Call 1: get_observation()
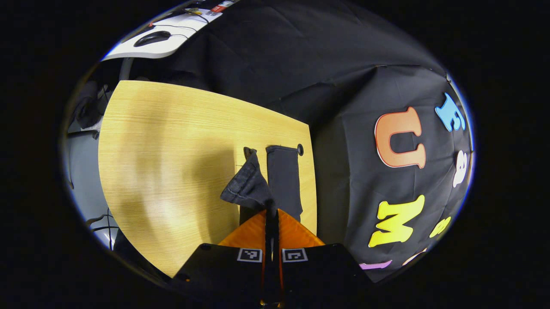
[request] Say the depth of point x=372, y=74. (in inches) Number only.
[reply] 17.2
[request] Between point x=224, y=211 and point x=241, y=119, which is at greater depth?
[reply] point x=241, y=119
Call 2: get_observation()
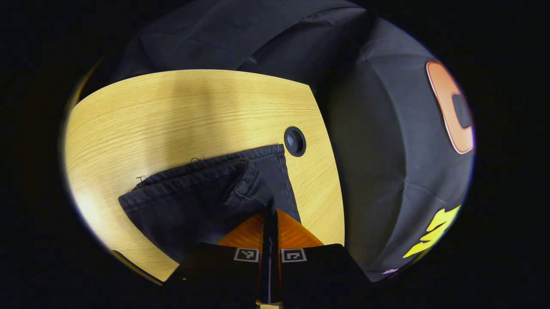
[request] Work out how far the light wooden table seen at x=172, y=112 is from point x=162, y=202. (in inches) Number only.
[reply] 4.0
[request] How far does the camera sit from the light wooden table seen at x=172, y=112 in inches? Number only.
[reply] 4.2
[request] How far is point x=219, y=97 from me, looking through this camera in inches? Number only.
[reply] 5.7
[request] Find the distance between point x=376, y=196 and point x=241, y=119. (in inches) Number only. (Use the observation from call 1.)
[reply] 26.1
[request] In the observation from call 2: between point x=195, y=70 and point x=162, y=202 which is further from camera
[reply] point x=195, y=70
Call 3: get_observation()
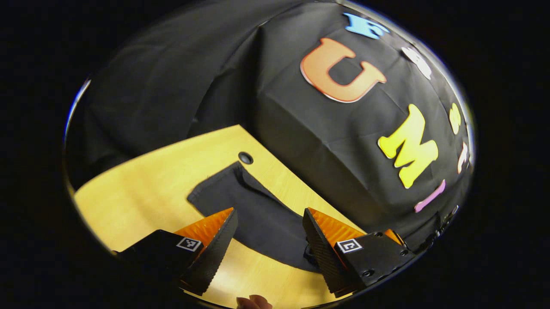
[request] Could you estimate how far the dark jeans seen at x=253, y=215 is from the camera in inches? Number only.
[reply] 11.2
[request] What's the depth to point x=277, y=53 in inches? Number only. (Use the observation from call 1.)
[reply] 18.7
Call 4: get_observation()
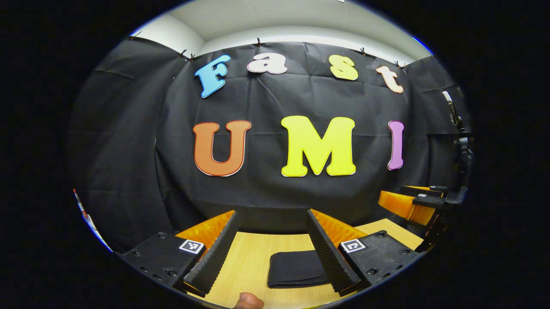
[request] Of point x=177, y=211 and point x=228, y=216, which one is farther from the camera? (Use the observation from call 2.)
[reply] point x=228, y=216
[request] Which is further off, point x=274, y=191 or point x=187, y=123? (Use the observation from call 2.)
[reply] point x=274, y=191
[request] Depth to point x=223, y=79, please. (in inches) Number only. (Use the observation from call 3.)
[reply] 20.2
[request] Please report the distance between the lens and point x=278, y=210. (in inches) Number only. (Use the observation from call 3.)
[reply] 13.3
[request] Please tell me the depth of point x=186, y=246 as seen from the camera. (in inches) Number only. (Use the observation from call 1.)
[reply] 6.6
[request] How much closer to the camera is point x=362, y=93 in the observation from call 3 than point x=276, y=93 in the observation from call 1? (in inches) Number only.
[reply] 12.8
